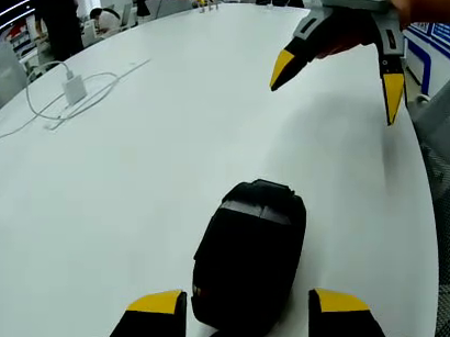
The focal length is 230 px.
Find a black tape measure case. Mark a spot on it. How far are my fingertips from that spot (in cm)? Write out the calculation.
Where the fingertips would meet: pixel (259, 293), depth ≈ 11.6 cm
Black tape measure case: pixel (246, 258), depth ≈ 9.0 cm
Forward = object depth − fingertip depth = 9.0 − 11.6 = -2.6 cm
Right of the fingertips ≈ -0.6 cm
Down from the fingertips ≈ -2.9 cm
Straight-line distance = √(forward² + right² + down²) = √((-2.6)² + (-0.6)² + (-2.9)²) = 3.9 cm
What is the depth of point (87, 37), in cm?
210.0
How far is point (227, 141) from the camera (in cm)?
26.3
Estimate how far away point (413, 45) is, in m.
2.213
